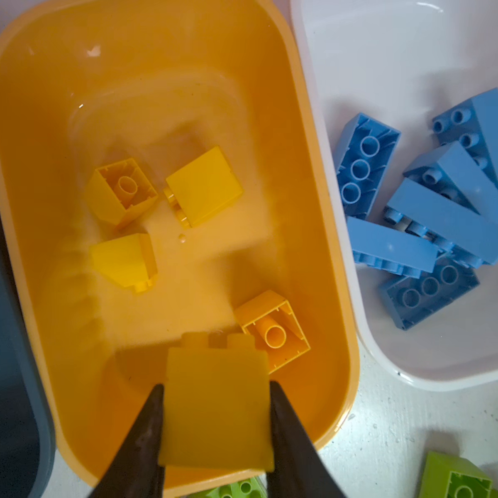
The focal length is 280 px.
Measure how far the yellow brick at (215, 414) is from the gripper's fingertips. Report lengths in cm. Around 1.6 centimeters to the yellow brick at (215, 414).
